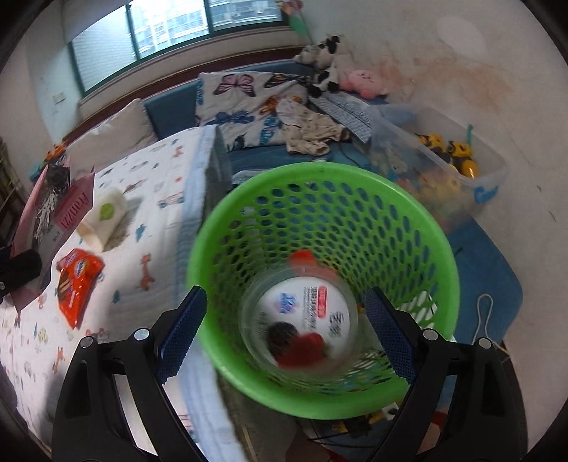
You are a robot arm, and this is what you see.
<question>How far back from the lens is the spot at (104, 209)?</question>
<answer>Its depth is about 23.2 cm.</answer>
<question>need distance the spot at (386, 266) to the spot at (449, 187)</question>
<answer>It comes to 31.8 cm.</answer>
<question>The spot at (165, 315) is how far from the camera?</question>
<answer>It's roughly 8.1 cm from the lens.</answer>
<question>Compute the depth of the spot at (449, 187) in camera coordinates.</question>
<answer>The camera is 41.8 cm from the spot at (449, 187).</answer>
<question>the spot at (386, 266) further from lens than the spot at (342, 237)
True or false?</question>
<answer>False</answer>
